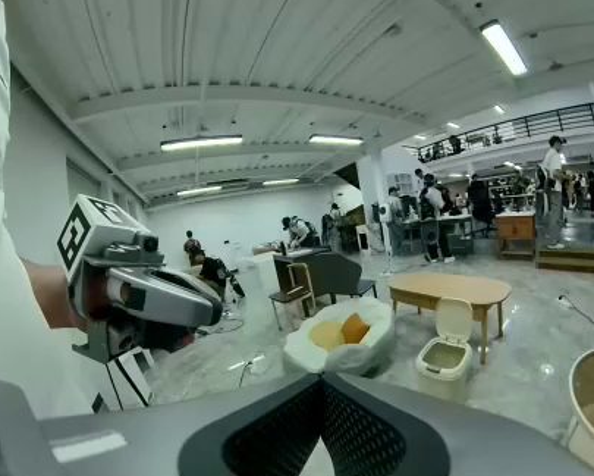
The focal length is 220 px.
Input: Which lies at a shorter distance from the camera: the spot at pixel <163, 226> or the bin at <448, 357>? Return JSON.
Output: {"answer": "bin at <448, 357>"}
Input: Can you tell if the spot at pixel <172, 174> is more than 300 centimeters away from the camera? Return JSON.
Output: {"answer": true}
